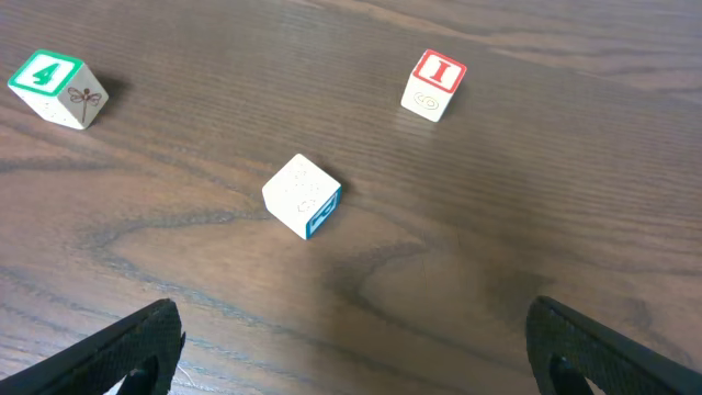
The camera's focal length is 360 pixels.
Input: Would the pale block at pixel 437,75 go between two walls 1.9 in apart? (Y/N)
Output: Y
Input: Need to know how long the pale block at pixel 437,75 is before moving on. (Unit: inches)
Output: 1.6 in
